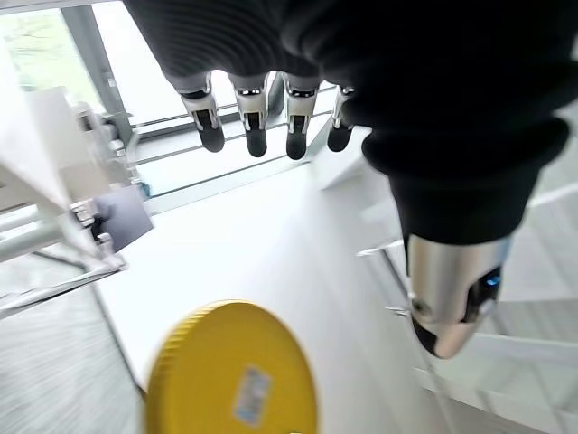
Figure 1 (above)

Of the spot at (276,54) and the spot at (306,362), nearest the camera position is the spot at (276,54).
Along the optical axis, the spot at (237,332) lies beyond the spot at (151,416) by 8.1cm.
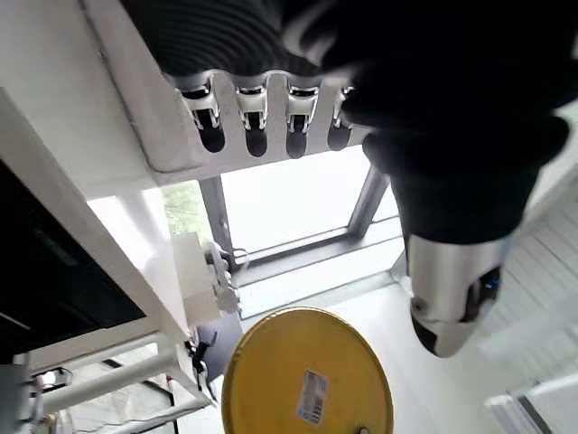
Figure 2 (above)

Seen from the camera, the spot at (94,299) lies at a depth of 42.9cm.
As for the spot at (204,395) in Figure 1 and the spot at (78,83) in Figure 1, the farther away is the spot at (78,83) in Figure 1.
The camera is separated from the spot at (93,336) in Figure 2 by 52.3cm.
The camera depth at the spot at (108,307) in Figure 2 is 45.5cm.
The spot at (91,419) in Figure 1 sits 169.3cm from the camera.
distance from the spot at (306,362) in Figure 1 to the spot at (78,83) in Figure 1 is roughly 153.0cm
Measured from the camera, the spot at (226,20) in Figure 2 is 6.8cm away.
